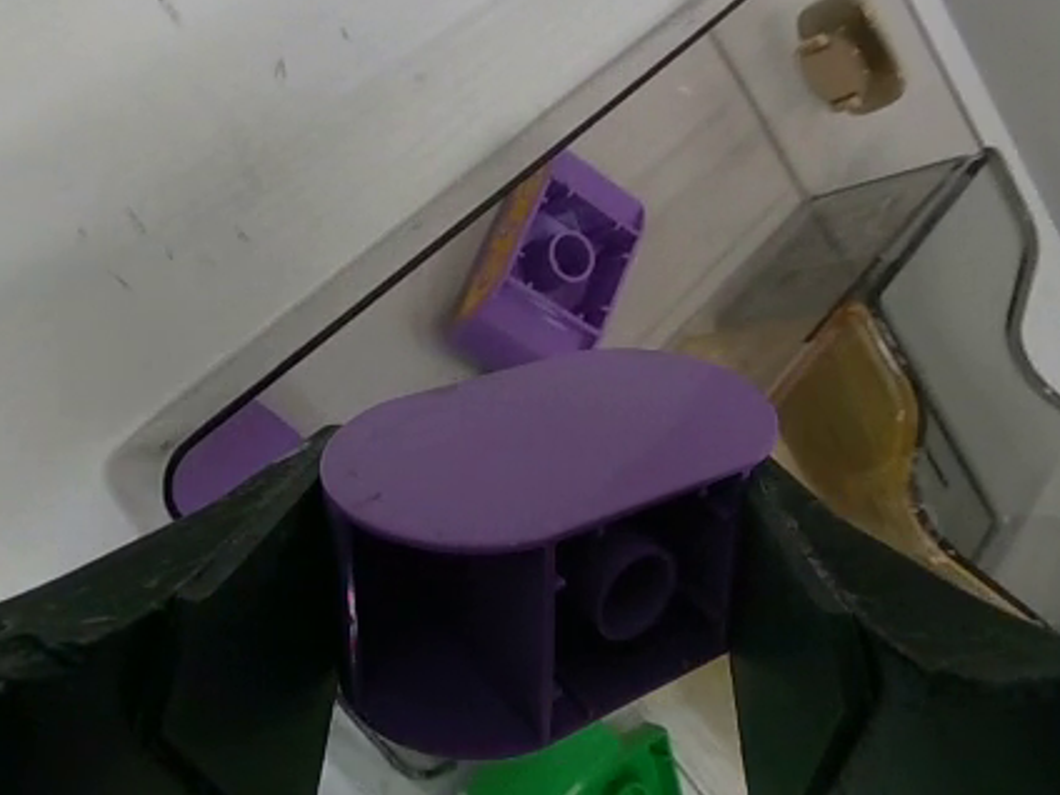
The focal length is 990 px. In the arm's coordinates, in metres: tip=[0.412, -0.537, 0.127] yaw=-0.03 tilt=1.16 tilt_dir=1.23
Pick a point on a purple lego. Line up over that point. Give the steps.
Purple lego: pixel (536, 516)
Where the gripper would land: (537, 458)
Error right in the picture ≈ -0.020 m
Error up in the picture ≈ -0.010 m
Picture right, in the arm's axes = (cos(yaw), sin(yaw)) = (cos(-0.03), sin(-0.03)) = (1.000, -0.030)
Picture up, in the arm's axes = (-sin(yaw), cos(yaw)) = (0.030, 1.000)
Move = error right · picture right + error up · picture up = -0.020 · (1.000, -0.030) + (-0.010) · (0.030, 1.000) = (-0.020, -0.009) m
Goal = tip + move = (0.412, -0.537) + (-0.020, -0.009) = (0.392, -0.546) m
Distance to move = √((-0.020)² + (-0.009)²) = 0.022 m
Lined up to begin with (within 0.02 m)? 0.022 ≥ 0.02, so no
